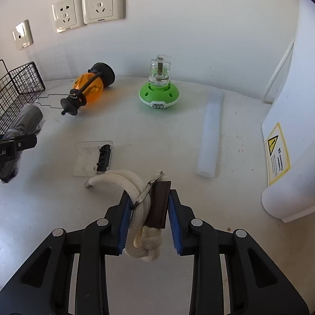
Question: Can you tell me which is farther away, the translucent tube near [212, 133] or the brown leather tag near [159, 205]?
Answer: translucent tube

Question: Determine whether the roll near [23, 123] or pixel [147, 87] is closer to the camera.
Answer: roll near [23, 123]

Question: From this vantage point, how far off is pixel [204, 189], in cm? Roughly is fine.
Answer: 16

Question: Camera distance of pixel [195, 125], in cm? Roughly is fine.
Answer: 21

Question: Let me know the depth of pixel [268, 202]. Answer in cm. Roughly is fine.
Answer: 14

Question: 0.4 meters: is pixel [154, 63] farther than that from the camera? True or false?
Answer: False.

